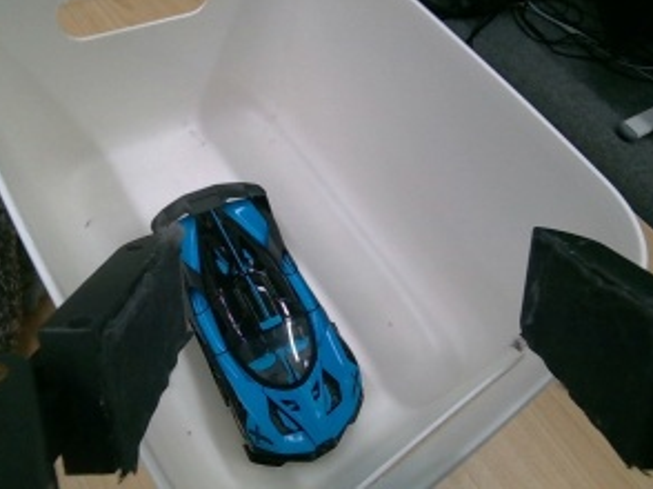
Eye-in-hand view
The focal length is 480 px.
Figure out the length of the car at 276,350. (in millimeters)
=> 147
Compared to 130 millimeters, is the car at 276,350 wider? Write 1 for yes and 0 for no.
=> 0
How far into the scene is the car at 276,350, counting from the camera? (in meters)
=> 0.226
